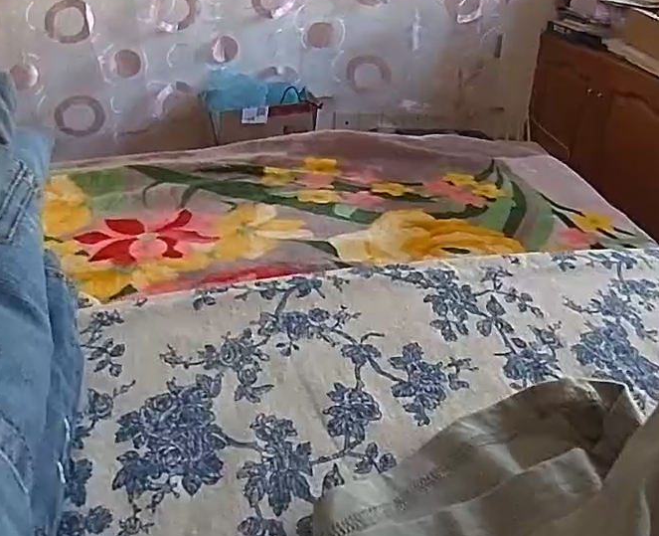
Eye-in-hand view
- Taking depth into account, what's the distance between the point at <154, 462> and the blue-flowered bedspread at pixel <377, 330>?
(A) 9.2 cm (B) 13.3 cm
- B
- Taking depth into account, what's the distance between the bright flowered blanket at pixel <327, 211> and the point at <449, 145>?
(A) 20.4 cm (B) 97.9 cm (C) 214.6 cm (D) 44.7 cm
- D
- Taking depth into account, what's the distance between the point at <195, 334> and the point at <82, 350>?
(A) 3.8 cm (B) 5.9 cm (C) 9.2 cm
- B
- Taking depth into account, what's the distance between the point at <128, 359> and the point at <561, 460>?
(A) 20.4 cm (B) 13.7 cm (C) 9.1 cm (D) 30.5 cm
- A
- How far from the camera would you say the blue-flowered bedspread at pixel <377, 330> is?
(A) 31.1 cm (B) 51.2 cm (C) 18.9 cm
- A
